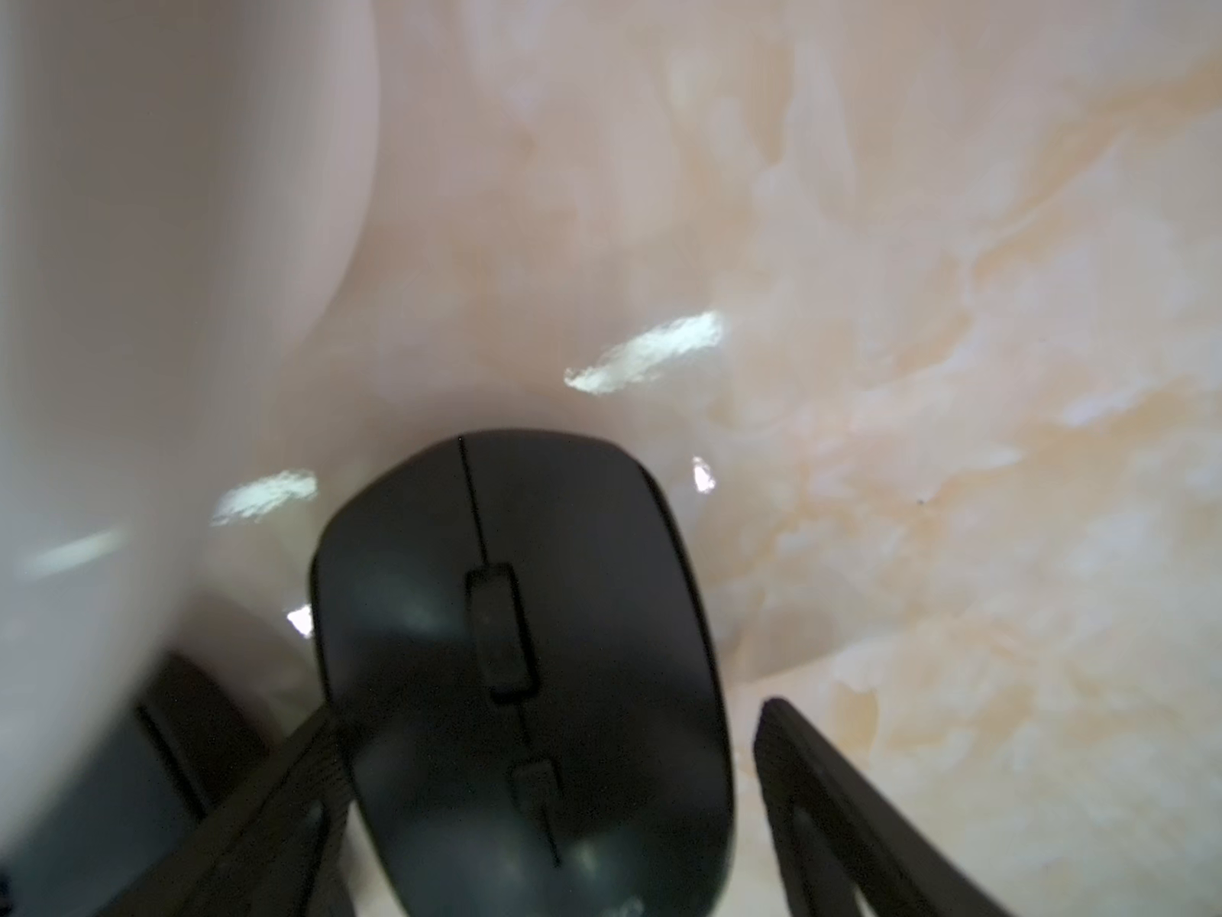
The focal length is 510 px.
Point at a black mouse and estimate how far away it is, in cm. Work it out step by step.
Pixel: (515, 644)
Endpoints: (340, 721), (711, 650)
Apparent size = sqrt((711 - 340)^2 + (721 - 650)^2) = 378 px
True size: about 5.1 cm
Depth = focal length * true size / apparent size = 510 * 5.1 / 378 = 6.9 cm
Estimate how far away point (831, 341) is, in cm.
8.3
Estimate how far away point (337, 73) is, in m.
0.06
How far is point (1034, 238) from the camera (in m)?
0.08
